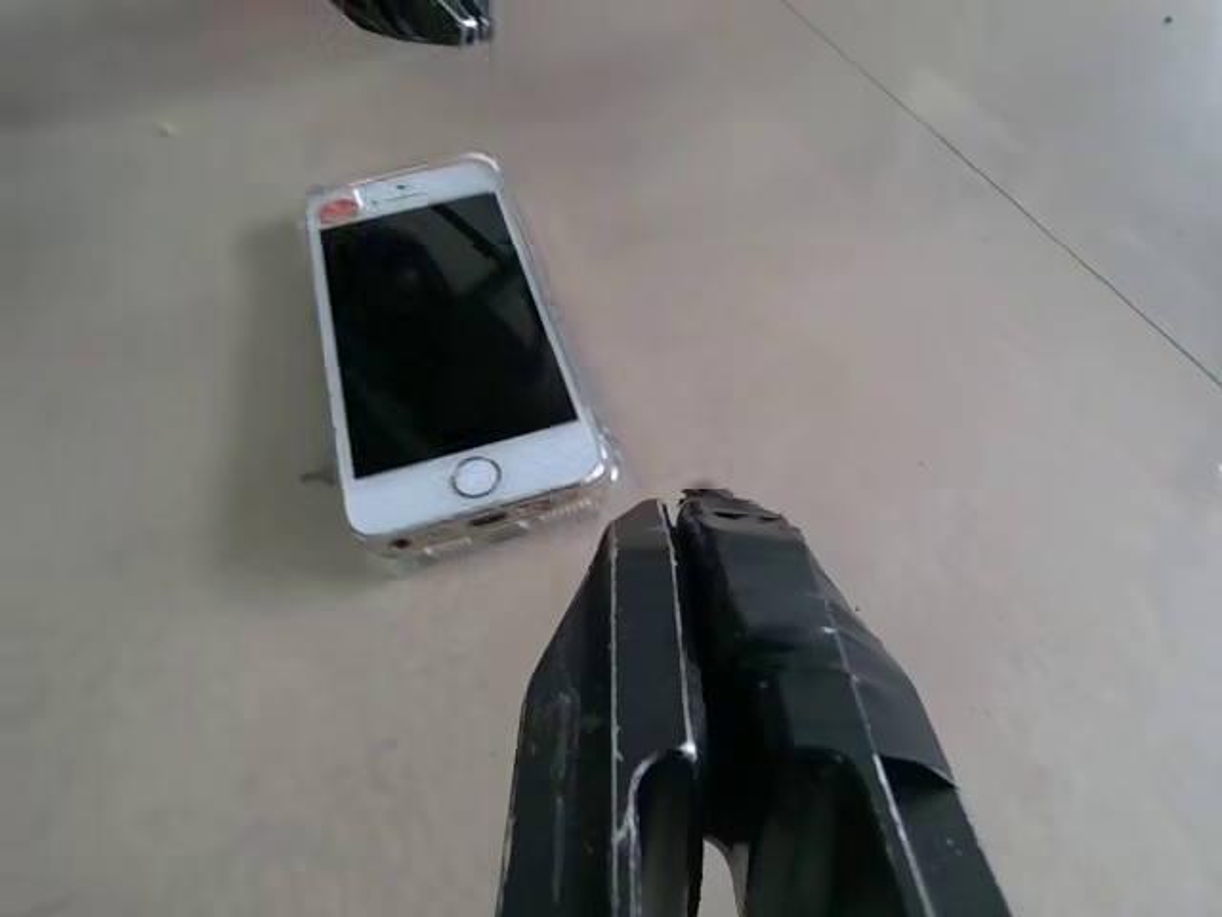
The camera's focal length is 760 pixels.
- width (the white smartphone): 56 mm
